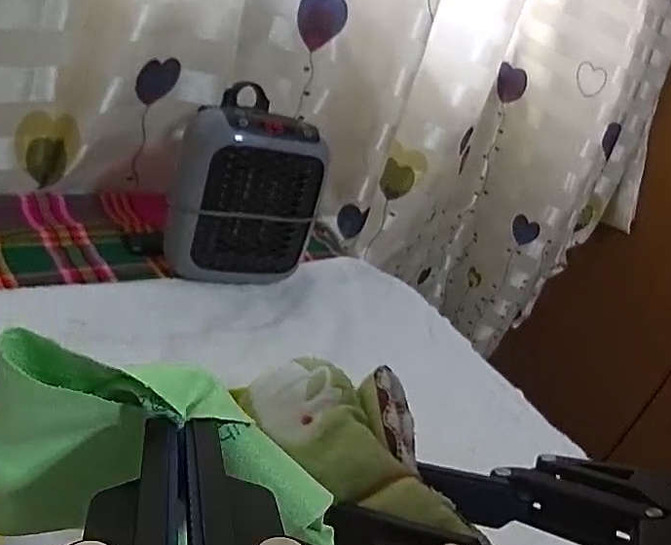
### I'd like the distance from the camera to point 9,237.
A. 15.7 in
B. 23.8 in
A. 15.7 in

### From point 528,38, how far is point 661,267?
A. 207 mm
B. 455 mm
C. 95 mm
B. 455 mm

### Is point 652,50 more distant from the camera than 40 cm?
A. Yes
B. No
A. Yes

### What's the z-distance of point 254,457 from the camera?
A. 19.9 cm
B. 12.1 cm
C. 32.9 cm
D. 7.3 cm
B. 12.1 cm

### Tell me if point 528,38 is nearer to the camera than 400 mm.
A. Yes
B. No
B. No

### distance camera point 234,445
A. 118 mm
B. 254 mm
A. 118 mm

